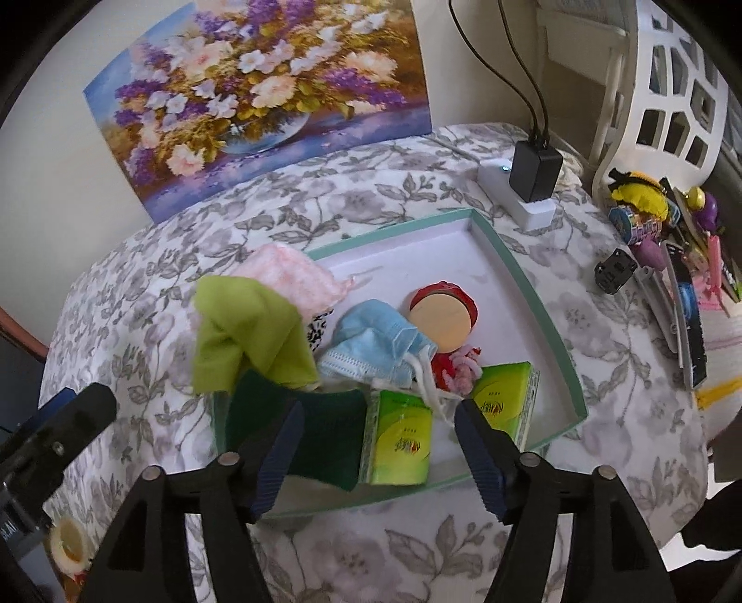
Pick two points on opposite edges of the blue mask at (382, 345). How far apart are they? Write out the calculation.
Actual span ≈ 5.7 cm
Edges: (364, 382), (399, 313)
Span in pixels = √((399 - 364)² + (382 - 313)²) = 77 px
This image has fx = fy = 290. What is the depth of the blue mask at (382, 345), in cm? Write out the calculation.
Distance from the camera = focal length · actual span / span in pixels = 290 · 5.7 / 77 = 21.5 cm
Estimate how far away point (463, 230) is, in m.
0.292
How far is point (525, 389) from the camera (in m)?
0.166
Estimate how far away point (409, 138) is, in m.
0.411
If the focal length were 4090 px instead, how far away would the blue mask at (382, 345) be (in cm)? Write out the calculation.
Distance from the camera = focal length · actual span / span in pixels = 4090 · 5.7 / 77 = 302.8 cm
